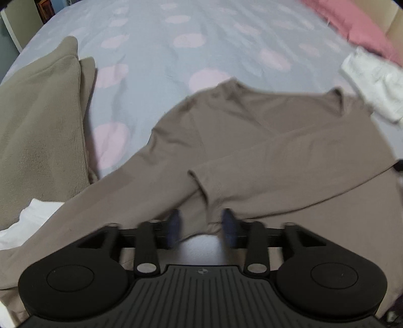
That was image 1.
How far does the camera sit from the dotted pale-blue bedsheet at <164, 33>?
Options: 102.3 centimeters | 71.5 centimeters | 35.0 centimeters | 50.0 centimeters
35.0 centimeters
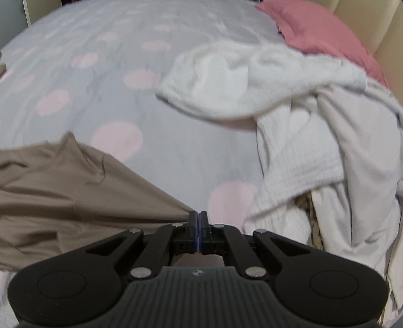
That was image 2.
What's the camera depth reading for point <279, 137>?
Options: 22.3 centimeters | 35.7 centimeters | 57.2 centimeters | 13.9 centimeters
22.3 centimeters
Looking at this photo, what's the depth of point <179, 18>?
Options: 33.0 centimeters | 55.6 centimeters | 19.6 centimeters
55.6 centimeters
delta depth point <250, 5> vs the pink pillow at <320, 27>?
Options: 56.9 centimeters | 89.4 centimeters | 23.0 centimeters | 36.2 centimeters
36.2 centimeters
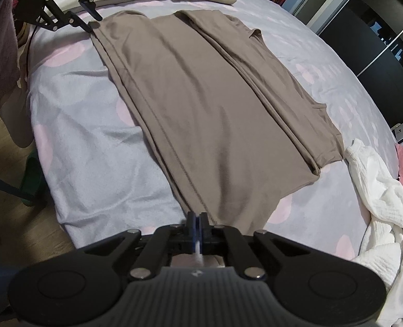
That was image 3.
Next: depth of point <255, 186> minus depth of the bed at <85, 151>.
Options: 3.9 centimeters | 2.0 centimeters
3.9 centimeters
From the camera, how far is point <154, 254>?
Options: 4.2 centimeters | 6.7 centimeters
6.7 centimeters
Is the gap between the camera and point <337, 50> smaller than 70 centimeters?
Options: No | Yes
No
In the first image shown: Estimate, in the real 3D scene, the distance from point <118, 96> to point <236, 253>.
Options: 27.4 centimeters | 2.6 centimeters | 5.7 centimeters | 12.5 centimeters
27.4 centimeters
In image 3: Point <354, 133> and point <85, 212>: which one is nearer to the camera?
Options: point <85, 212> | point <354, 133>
point <85, 212>
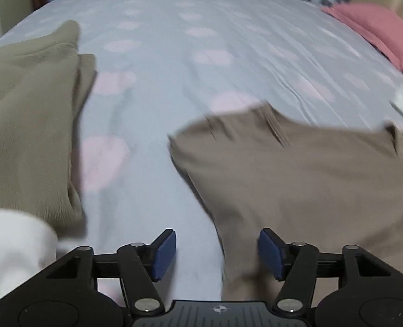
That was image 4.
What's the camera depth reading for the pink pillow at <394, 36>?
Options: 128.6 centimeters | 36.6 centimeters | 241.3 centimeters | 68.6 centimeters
68.6 centimeters
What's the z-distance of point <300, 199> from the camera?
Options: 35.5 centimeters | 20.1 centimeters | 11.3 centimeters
20.1 centimeters
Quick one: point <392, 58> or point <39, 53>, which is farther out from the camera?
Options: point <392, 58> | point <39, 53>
point <392, 58>
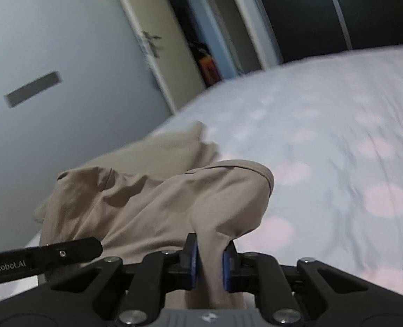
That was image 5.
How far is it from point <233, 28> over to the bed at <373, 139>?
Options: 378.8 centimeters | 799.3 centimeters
378.8 centimeters
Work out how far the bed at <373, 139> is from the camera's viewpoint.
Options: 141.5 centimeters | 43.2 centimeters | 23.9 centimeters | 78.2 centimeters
43.2 centimeters
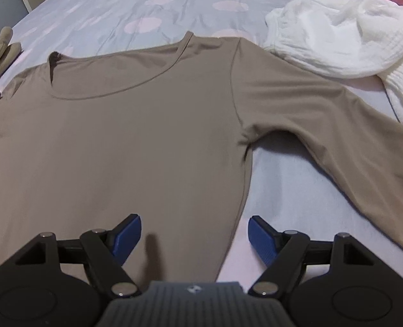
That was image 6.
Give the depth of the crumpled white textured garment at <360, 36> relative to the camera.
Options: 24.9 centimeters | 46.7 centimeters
24.9 centimeters
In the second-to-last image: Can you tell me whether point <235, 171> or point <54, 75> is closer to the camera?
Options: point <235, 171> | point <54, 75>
point <235, 171>
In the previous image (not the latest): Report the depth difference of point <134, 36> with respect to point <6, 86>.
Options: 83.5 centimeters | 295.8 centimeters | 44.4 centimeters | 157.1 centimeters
83.5 centimeters
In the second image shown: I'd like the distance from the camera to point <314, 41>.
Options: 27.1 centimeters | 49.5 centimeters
49.5 centimeters
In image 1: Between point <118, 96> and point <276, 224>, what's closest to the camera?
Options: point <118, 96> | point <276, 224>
point <276, 224>
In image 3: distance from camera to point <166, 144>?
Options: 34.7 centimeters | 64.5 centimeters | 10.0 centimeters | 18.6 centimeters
18.6 centimeters
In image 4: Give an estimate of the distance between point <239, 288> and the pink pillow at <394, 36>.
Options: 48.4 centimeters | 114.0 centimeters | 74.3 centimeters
114.0 centimeters
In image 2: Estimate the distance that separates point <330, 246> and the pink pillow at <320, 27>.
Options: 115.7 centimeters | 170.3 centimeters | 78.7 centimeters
78.7 centimeters
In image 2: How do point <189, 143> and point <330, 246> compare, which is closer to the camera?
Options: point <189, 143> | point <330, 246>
point <330, 246>
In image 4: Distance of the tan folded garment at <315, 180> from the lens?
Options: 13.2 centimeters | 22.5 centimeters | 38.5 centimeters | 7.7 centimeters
22.5 centimeters
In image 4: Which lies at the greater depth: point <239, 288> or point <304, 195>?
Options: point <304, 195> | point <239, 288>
point <304, 195>
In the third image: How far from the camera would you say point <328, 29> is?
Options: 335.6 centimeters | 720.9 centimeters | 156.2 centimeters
156.2 centimeters
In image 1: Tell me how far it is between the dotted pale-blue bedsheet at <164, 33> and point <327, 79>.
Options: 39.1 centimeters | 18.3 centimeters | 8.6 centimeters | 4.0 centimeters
39.1 centimeters
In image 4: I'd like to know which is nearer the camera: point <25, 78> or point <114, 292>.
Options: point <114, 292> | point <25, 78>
point <114, 292>
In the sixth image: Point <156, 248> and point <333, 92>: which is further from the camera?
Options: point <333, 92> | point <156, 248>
point <333, 92>
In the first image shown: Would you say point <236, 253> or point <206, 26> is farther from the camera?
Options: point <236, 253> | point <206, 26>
point <206, 26>
